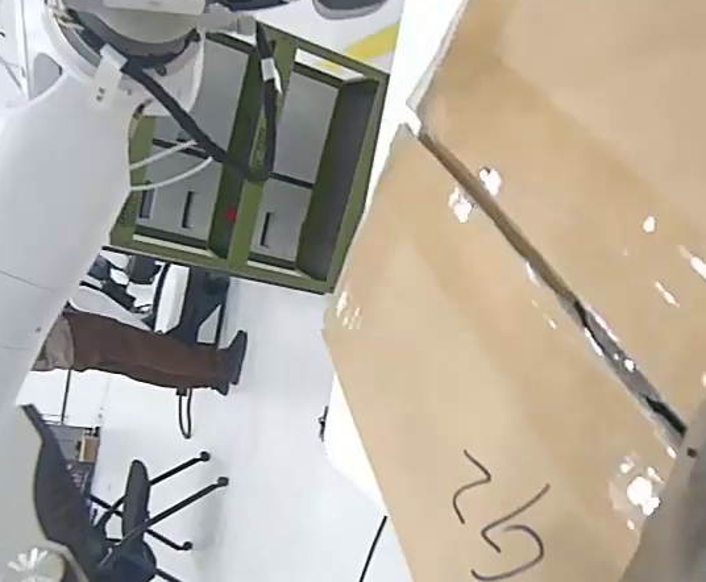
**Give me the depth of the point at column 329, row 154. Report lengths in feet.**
about 6.6 ft

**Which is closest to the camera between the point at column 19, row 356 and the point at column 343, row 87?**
the point at column 19, row 356

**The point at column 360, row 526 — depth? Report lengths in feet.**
about 6.1 ft

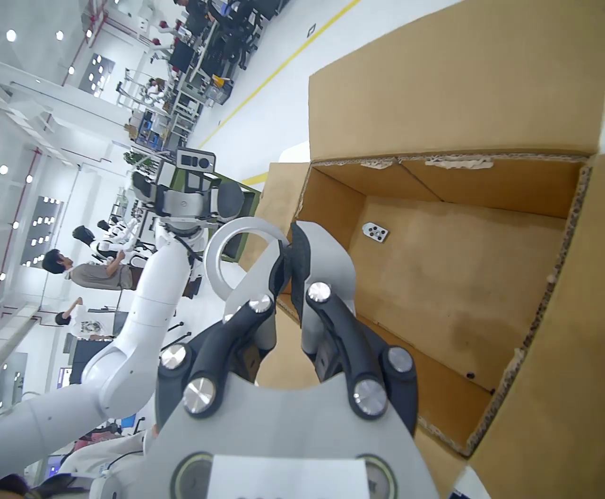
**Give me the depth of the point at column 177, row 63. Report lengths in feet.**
about 12.4 ft

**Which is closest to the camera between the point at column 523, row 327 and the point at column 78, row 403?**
the point at column 523, row 327

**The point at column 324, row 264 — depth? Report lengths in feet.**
about 0.3 ft

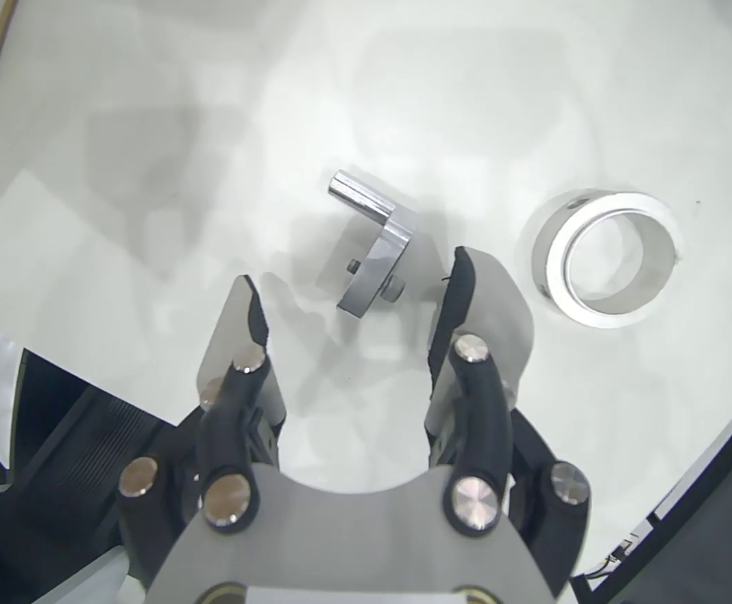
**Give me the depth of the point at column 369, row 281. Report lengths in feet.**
about 0.4 ft

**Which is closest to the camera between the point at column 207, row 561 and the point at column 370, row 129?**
the point at column 207, row 561

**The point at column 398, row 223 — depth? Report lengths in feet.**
about 0.4 ft

